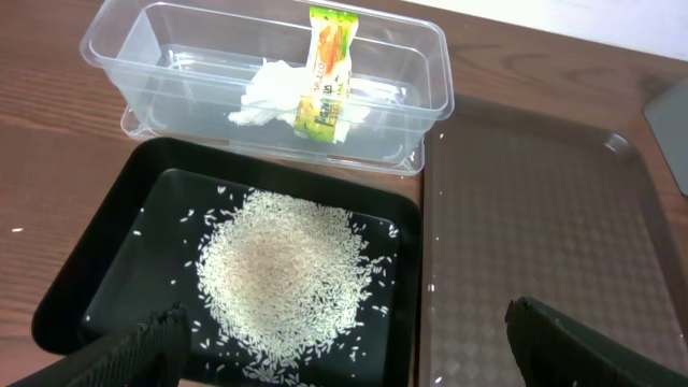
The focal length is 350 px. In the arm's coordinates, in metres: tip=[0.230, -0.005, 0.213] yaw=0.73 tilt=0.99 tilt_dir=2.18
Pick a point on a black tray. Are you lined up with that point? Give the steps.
Black tray: at (113, 286)
Where the gripper would land if lowered straight down: (294, 367)
Gap right in the image ≈ -0.159 m
Gap up in the image ≈ 0.059 m
Image right, in the arm's axes = (cos(yaw), sin(yaw)) = (cos(0.73), sin(0.73)) = (0.745, 0.667)
Image up, in the arm's axes = (-sin(yaw), cos(yaw)) = (-0.667, 0.745)
Move = gap right * image right + gap up * image up = -0.159 * (0.745, 0.667) + 0.059 * (-0.667, 0.745) = (-0.158, -0.062) m
Goal = tip + move = (0.230, -0.005) + (-0.158, -0.062) = (0.072, -0.067) m
Distance to move = sqrt((-0.158)^2 + (-0.062)^2) = 0.170 m
Lined up (within 0.02 m)? 0.170 >= 0.02, so no
